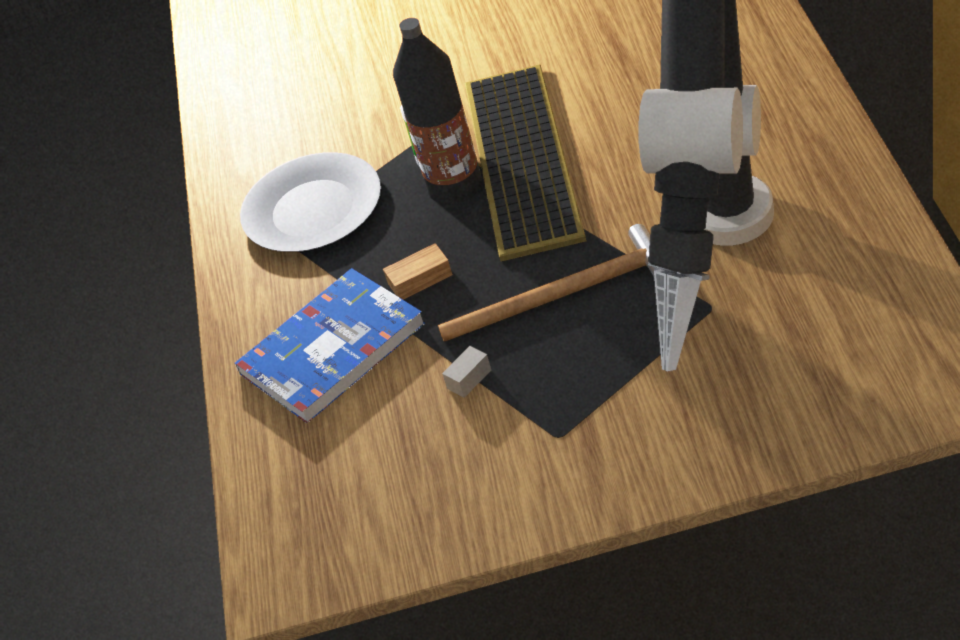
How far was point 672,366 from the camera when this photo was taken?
1.878 m

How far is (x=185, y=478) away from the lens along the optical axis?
3375mm

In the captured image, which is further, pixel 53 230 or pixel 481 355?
pixel 53 230

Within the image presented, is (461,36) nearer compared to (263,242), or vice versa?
(263,242)

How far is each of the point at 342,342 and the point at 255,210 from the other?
1.214 ft

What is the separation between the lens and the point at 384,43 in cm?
280.7

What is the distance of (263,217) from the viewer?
2528 millimetres

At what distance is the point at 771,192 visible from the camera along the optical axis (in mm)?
2304

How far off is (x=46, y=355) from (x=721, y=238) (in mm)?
1996

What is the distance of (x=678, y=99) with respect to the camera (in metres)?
1.783

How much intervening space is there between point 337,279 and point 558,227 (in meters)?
0.342

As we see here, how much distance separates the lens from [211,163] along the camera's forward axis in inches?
105.11

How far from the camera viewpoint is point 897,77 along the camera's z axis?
3.800 metres

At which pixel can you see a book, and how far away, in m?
(329,344), 2.278 m

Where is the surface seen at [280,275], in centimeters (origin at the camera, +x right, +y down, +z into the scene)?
(-30.5, -6.8, 244.1)

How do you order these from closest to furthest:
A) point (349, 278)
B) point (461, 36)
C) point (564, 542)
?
point (564, 542) → point (349, 278) → point (461, 36)

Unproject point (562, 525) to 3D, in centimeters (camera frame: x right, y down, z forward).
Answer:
(10.4, 25.8, 200.9)

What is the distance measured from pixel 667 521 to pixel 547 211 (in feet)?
1.965
